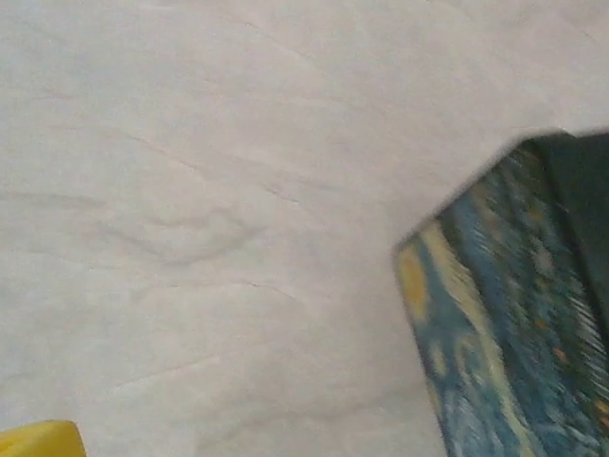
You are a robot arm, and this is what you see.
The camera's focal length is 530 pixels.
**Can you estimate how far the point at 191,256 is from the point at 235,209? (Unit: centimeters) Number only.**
4.0

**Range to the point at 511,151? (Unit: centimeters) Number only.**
19.1

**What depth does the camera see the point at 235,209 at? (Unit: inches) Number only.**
13.5

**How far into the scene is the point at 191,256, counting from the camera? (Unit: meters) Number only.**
0.332

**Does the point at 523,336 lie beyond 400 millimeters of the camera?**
No.

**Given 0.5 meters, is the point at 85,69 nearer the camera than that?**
Yes.

